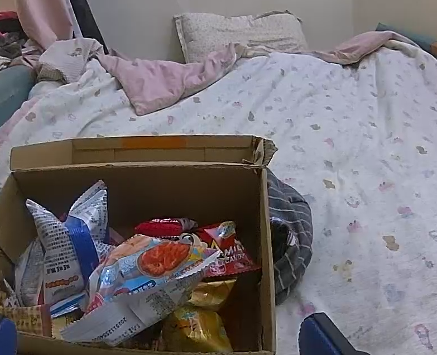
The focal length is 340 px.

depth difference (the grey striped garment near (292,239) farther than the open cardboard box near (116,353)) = 13 cm
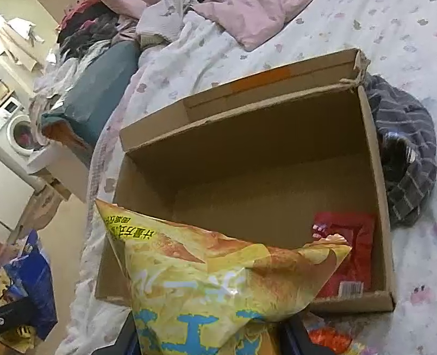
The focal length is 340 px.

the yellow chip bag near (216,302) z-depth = 9 cm
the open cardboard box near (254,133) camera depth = 35 cm
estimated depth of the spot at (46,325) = 22 cm
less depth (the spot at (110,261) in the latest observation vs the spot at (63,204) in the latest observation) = the spot at (110,261) in the latest observation
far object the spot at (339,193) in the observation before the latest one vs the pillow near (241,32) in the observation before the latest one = the pillow near (241,32) in the observation before the latest one
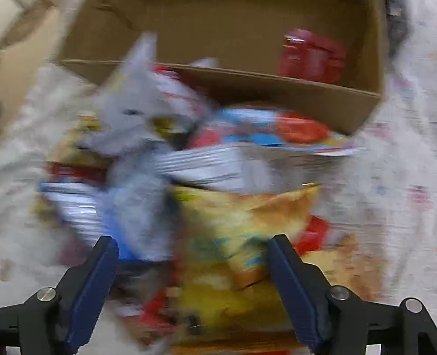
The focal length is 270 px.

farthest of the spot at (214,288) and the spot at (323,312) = the spot at (214,288)
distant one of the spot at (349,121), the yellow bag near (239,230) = the spot at (349,121)
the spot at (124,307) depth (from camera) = 18 cm
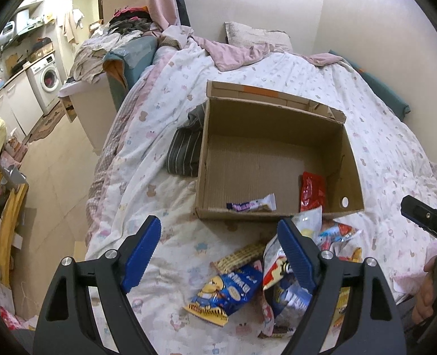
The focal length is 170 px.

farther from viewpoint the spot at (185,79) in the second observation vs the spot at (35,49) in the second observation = the spot at (35,49) in the second observation
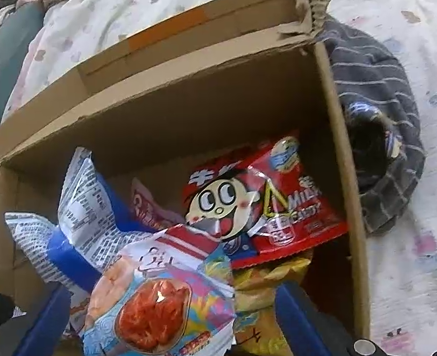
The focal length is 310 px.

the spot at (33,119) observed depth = 29 cm
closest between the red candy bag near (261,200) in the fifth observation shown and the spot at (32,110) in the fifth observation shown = the red candy bag near (261,200) in the fifth observation shown
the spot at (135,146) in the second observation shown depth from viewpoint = 43 cm
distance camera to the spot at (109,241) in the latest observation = 19 cm
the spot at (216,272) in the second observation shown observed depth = 9 cm
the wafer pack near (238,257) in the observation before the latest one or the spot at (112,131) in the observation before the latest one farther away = the spot at (112,131) in the observation before the latest one
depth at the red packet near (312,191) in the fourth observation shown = 32 cm
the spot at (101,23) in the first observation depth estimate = 154 cm
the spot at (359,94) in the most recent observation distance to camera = 21 cm
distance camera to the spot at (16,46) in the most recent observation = 54 cm
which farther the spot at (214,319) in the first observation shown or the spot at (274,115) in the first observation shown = the spot at (274,115) in the first observation shown
